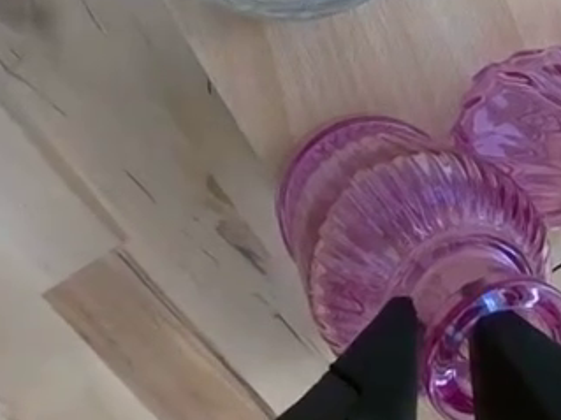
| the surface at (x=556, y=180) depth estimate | 183 millimetres |
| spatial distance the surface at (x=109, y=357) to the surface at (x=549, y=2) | 238 millimetres |
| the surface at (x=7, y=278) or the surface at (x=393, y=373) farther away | the surface at (x=7, y=278) |
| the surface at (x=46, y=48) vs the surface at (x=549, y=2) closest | the surface at (x=549, y=2) |
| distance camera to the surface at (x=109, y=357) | 272 millimetres |
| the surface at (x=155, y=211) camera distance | 258 millimetres |
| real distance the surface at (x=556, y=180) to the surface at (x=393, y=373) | 141 millimetres |
